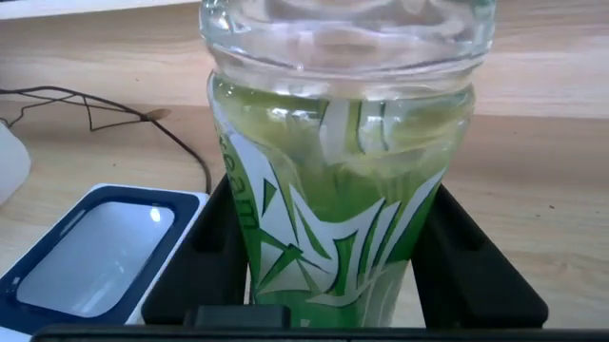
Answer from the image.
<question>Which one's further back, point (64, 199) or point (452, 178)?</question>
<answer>Point (64, 199).</answer>
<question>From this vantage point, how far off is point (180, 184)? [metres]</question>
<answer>0.323m.</answer>
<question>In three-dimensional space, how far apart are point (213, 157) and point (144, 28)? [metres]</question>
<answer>0.239m.</answer>
